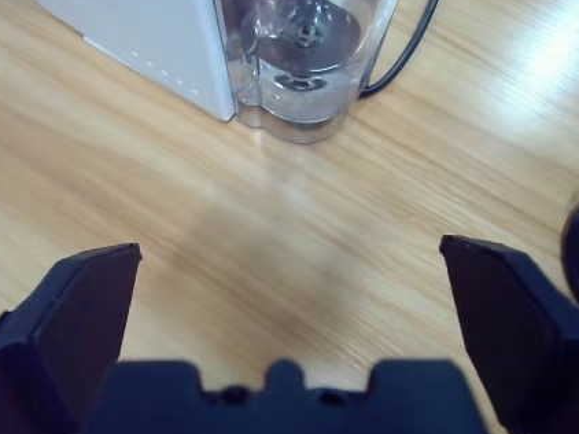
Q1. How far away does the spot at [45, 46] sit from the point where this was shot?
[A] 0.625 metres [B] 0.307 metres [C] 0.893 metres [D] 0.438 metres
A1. [B] 0.307 metres

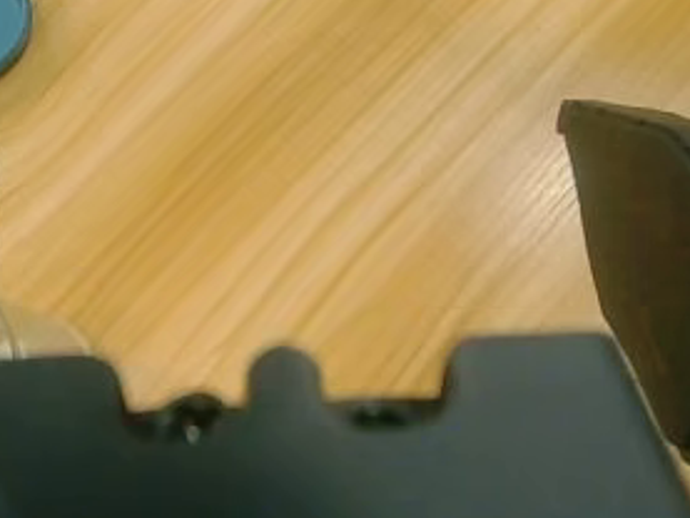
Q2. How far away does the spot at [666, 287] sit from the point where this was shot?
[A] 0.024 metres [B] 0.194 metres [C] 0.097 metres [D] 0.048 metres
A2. [C] 0.097 metres

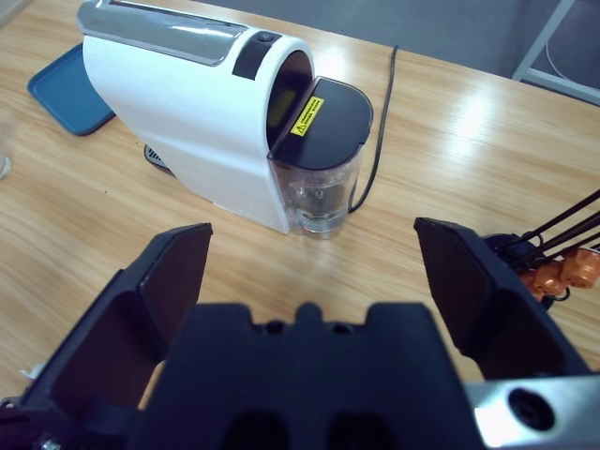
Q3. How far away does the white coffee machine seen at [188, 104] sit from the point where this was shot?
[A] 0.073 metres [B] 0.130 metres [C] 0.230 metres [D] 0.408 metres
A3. [C] 0.230 metres

